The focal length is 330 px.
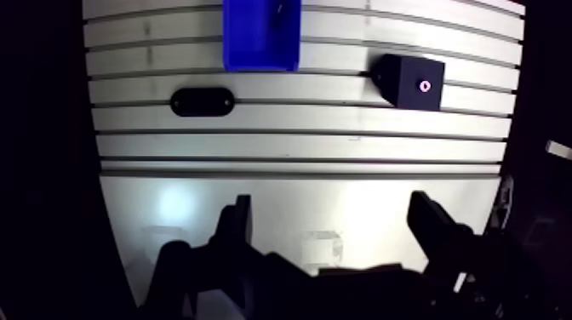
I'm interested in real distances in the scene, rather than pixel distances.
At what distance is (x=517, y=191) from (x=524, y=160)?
22.6 cm

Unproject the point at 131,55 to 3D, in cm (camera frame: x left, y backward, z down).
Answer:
(23.1, -47.6, -17.5)

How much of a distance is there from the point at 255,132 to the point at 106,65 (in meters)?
0.280

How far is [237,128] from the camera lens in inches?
21.01

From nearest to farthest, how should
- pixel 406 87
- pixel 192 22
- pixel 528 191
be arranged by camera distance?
pixel 406 87 < pixel 192 22 < pixel 528 191

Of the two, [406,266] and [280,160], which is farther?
[406,266]

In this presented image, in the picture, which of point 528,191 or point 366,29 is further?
point 528,191

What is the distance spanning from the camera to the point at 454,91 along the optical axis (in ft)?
1.650

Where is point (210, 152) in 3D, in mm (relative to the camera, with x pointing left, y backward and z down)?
(106, -545, -18)

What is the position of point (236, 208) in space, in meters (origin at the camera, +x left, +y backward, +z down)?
(0.017, -0.151, 0.021)

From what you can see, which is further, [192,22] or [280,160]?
[280,160]

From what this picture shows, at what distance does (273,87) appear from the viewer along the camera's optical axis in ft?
1.651

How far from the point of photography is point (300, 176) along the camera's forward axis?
1.831ft

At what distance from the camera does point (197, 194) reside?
1.841 ft

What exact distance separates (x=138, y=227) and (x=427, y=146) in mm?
564

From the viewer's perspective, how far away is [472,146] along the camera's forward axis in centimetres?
54.4

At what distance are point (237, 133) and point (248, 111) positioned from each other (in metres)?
0.042

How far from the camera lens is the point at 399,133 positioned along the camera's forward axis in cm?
53.9

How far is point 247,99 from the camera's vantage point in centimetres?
51.6

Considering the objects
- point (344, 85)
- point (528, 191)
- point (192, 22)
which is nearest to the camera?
point (192, 22)

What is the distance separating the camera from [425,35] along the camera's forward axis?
465 mm

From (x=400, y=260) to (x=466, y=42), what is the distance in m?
0.452

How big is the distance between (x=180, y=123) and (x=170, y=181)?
0.104 m
